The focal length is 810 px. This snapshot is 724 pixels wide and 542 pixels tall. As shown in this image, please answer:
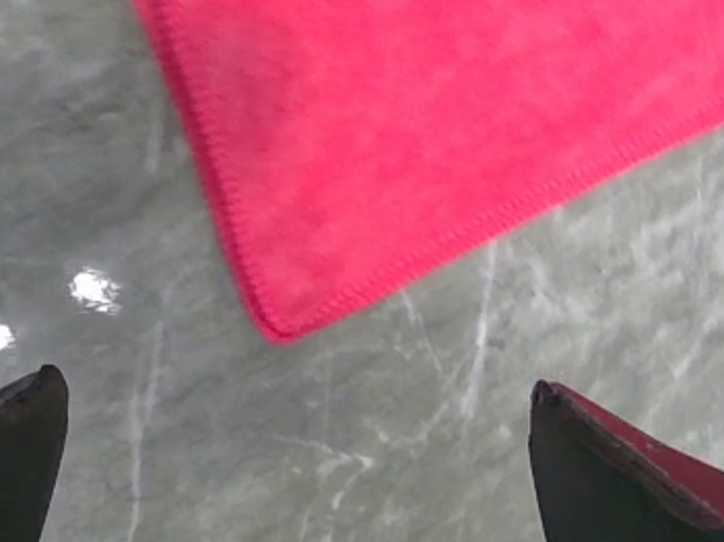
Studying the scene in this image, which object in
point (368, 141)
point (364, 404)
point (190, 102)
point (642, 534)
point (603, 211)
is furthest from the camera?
point (603, 211)

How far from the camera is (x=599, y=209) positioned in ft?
1.10

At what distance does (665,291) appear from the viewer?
0.36 meters

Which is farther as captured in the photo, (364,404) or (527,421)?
(527,421)

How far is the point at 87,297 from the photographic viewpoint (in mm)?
253

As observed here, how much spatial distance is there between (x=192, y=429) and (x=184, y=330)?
1.45 inches

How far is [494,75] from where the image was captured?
0.29 metres

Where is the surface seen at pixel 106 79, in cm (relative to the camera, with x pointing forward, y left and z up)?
(24.0, 7.7, 5.7)

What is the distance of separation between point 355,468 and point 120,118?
158 millimetres

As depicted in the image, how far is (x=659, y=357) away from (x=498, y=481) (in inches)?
3.74

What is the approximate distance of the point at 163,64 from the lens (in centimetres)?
24.5

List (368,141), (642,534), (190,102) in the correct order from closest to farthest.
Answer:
(642,534), (190,102), (368,141)

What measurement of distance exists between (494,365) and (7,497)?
237 millimetres

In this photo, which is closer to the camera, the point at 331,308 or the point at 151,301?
the point at 151,301

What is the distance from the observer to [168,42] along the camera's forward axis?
0.789ft

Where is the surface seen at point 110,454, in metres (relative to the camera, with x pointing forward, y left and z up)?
(0.269, 0.086, -0.062)

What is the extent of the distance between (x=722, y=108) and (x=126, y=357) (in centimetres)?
26.0

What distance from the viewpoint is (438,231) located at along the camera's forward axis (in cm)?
29.8

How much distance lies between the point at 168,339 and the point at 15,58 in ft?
0.32

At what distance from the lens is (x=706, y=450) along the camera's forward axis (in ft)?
1.31

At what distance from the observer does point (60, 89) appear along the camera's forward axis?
23.6 cm

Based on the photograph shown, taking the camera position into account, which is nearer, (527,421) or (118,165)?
(118,165)

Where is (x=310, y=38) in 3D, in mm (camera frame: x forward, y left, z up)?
(259, 17, 74)
